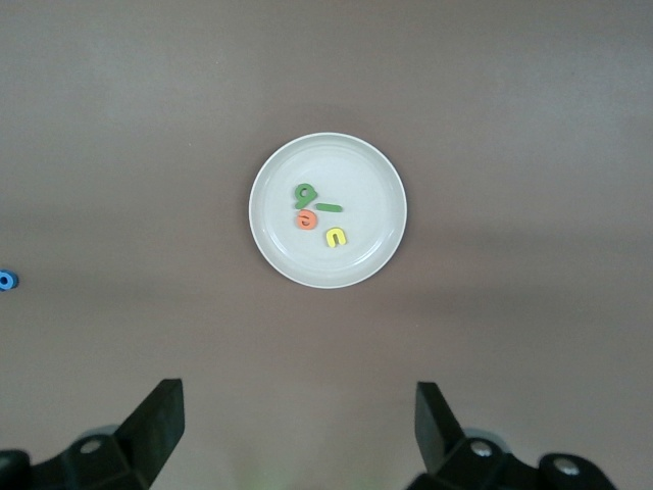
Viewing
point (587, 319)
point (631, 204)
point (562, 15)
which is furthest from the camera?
point (587, 319)

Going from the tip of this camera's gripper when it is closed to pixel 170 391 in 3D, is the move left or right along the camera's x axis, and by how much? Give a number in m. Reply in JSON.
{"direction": "left", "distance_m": 0.044}

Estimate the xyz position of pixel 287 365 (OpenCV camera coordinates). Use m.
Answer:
(-0.061, 0.174, 0.577)

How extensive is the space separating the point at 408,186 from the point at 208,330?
0.343 m

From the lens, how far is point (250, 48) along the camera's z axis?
0.469m

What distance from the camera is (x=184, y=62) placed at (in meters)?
0.473

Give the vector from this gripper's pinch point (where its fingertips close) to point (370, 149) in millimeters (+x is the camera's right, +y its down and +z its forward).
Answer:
(61, -176, 311)

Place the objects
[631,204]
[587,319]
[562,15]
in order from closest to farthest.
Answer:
[562,15] < [631,204] < [587,319]

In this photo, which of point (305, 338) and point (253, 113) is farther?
point (305, 338)

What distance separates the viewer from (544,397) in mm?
582

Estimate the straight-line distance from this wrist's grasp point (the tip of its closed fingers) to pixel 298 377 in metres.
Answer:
0.439

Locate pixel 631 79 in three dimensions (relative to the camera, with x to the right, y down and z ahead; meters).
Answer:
(0.366, -0.203, 0.474)

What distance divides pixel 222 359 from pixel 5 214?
1.148ft

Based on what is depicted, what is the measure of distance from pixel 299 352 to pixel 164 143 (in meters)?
0.337

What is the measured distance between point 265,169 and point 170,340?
28.8cm

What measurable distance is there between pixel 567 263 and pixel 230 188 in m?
0.464

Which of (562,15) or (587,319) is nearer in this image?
(562,15)

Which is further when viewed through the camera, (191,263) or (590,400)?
(590,400)

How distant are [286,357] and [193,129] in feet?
1.105

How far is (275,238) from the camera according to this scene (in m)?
0.520

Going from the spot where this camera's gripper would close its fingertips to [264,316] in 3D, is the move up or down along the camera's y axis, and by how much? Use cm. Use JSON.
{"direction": "down", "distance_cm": 4.0}

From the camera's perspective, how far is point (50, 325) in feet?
1.847

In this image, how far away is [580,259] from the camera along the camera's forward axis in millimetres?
531

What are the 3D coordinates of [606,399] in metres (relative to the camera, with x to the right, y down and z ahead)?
(0.412, 0.227, 0.580)

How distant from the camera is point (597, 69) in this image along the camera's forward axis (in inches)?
18.57

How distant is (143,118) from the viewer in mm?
490

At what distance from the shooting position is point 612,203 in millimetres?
512
